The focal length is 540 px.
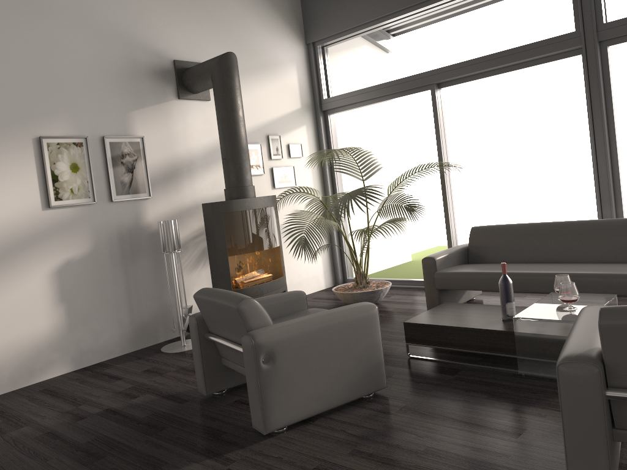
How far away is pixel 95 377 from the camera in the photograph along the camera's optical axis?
4181 mm

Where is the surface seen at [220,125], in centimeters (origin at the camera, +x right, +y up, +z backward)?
(-87, 82, -506)

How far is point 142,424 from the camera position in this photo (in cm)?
315

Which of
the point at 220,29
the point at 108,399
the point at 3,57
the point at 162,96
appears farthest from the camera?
the point at 220,29

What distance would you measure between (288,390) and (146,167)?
9.72 feet

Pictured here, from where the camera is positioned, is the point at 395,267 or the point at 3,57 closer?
the point at 3,57

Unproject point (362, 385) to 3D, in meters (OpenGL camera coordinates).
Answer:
(0.28, -0.97, -3.07)

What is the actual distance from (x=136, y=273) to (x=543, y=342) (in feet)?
11.3

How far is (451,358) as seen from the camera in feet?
12.0

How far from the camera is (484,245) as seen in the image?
16.6 ft

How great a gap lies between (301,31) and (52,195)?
3744 millimetres

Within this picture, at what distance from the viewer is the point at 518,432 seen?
2516mm

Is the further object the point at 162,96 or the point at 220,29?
the point at 220,29

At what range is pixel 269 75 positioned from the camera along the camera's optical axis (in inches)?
248

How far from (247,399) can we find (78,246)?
2.15 m

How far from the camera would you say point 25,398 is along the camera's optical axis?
3893mm

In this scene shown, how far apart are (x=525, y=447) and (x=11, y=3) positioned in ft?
15.3

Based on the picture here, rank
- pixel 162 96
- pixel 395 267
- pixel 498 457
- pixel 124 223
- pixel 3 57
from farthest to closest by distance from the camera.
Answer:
pixel 395 267
pixel 162 96
pixel 124 223
pixel 3 57
pixel 498 457

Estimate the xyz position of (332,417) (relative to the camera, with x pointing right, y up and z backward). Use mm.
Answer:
(104, -1100, -2929)

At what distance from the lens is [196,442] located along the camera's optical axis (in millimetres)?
2822

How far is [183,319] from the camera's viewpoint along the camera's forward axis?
4.81m

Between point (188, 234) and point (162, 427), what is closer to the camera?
point (162, 427)

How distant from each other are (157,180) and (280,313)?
2145mm
